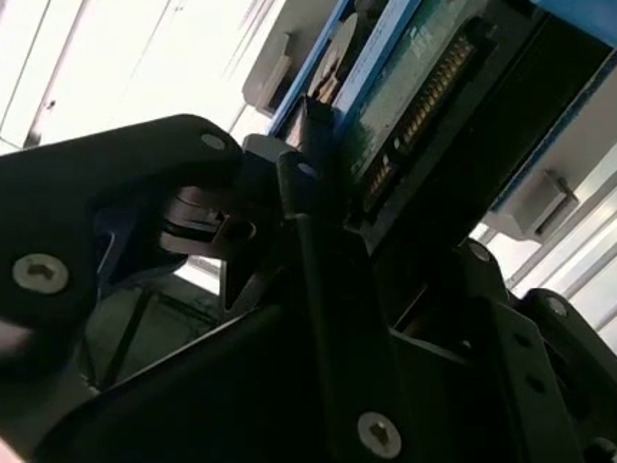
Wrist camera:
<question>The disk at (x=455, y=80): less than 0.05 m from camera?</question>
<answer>No</answer>
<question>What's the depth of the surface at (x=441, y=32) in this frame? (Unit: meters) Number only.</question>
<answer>0.113</answer>
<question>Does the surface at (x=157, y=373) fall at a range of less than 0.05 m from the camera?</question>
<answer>No</answer>
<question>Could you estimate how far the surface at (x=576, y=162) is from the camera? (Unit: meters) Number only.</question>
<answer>0.335</answer>
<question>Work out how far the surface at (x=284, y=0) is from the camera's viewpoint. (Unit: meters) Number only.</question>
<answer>0.300</answer>
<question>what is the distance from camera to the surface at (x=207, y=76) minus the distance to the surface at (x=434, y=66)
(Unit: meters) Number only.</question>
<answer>0.215</answer>
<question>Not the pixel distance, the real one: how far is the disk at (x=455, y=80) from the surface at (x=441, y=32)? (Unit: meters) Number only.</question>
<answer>0.018</answer>
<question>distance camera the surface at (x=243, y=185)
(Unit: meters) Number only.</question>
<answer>0.111</answer>
